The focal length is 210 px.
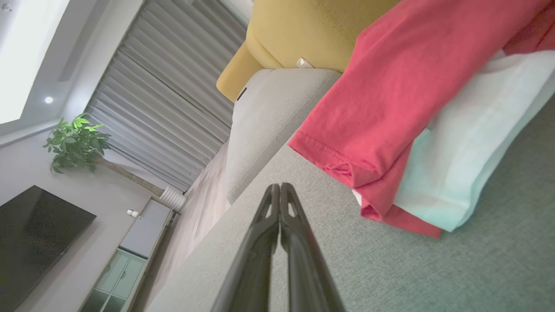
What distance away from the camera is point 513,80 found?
4.39 inches

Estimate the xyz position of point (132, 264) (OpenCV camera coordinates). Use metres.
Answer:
(-1.472, 0.926, 2.121)

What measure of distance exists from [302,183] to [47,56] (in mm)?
3837

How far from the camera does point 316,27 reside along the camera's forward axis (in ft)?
1.781

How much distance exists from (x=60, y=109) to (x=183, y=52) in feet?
7.189

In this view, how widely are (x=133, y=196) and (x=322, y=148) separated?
3.851m

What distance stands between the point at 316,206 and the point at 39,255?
9.319 ft

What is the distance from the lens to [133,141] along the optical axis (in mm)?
3711

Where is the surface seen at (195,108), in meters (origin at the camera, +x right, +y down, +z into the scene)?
(-1.387, -1.105, 3.613)

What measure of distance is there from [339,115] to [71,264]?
2.996 meters

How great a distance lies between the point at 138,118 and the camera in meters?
3.559

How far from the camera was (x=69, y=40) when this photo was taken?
8.517 ft

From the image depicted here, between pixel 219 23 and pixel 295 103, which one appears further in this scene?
pixel 219 23

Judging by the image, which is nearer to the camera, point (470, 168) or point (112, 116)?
point (470, 168)

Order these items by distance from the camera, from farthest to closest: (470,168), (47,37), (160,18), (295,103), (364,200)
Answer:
(160,18)
(47,37)
(295,103)
(364,200)
(470,168)

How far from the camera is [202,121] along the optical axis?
3.724 meters

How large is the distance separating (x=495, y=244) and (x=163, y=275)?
8.094ft

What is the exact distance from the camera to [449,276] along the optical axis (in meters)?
0.122

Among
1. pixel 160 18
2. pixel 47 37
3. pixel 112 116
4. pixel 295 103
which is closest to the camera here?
pixel 295 103

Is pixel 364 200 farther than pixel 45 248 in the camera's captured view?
No

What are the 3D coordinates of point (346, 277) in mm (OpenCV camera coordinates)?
(54, 82, 167)

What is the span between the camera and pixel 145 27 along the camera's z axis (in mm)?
3043

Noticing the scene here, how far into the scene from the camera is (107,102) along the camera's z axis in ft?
11.119
